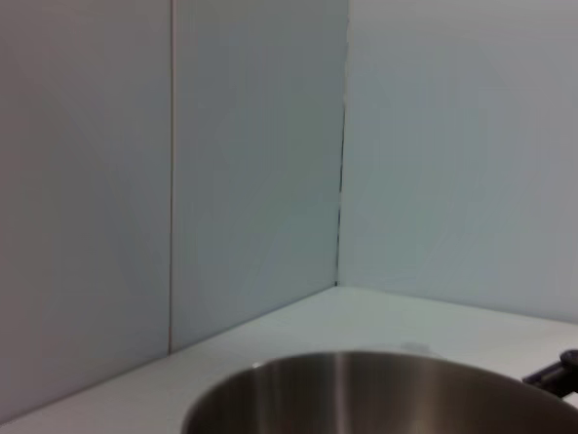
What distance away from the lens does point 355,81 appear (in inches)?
35.73

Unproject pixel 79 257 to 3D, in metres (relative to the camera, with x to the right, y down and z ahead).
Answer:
(-0.183, 0.036, 0.521)

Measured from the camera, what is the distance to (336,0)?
0.861 metres

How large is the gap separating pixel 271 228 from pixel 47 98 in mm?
360

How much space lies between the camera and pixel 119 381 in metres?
0.562

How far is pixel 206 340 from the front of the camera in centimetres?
67.8

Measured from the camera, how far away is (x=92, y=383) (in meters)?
0.549

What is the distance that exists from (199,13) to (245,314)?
1.178ft

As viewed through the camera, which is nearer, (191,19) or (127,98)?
(127,98)

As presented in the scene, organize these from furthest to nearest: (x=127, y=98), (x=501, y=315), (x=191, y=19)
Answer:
1. (x=501, y=315)
2. (x=191, y=19)
3. (x=127, y=98)

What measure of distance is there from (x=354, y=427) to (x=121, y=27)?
0.390m

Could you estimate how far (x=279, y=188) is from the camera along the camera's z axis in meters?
0.782

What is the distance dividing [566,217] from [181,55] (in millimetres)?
530

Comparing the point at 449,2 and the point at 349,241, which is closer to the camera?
the point at 449,2

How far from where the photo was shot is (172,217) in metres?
0.615

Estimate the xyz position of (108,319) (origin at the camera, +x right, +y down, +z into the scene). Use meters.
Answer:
(-0.169, 0.096, 0.556)

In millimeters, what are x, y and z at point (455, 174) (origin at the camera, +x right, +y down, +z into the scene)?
(237, -61, 848)

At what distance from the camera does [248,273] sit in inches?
29.24

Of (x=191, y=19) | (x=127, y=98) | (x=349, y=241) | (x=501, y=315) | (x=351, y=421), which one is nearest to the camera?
(x=351, y=421)

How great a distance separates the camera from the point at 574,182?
30.48 inches

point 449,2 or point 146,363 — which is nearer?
point 146,363

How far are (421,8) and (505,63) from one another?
0.472 feet

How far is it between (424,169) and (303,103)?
205 millimetres
